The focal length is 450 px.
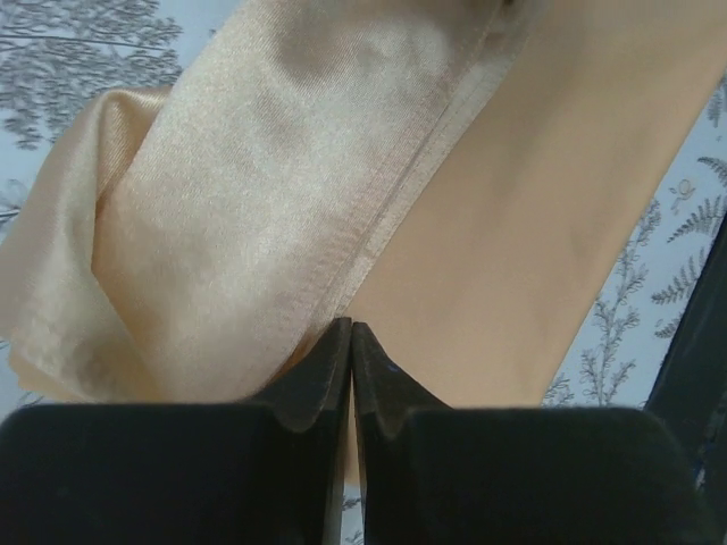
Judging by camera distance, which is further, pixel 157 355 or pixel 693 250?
pixel 693 250

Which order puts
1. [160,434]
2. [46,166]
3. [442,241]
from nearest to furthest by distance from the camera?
[160,434] < [46,166] < [442,241]

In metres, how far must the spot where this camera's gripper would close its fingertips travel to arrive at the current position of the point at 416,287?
0.03

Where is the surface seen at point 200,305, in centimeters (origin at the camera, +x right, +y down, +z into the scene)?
(-4.6, 0.9, 13.2)

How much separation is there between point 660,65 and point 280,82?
167 mm

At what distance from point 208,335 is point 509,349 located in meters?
0.12

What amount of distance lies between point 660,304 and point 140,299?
0.769 feet

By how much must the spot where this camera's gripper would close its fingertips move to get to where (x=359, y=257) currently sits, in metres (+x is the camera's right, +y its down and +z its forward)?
(0.003, -0.025, 0.002)

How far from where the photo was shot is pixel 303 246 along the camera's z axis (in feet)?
0.47

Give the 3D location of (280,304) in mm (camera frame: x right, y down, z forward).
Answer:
(-23, 9, 141)

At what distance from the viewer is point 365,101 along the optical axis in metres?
0.14

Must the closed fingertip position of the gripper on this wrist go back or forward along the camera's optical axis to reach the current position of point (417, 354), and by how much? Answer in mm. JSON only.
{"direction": "forward", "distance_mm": 20}

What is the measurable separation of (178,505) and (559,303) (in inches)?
7.49

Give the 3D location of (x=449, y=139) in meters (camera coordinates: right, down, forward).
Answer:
(0.034, -0.049, 0.158)

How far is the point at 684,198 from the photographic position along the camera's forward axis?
0.711ft

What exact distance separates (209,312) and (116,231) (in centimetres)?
3.4

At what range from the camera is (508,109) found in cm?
16.6

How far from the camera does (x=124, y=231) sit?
0.12 metres

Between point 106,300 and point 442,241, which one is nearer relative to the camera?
point 106,300

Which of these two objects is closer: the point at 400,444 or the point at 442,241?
the point at 400,444

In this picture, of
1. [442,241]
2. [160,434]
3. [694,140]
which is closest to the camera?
[160,434]

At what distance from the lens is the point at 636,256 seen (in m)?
0.21

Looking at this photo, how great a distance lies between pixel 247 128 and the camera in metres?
0.13

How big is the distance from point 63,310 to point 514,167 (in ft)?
0.52

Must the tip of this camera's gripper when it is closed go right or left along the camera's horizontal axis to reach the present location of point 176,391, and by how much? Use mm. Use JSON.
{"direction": "left", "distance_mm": 52}

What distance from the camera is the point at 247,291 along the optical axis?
13.7cm

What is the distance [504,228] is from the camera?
0.17 meters
